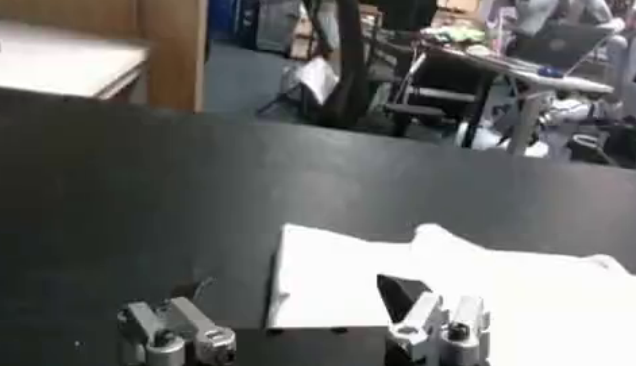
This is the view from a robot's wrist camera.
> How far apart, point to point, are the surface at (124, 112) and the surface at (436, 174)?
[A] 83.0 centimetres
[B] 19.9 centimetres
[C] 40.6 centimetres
C
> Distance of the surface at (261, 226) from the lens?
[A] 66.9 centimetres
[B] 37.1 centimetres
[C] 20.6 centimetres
B
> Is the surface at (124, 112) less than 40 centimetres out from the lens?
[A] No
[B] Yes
A
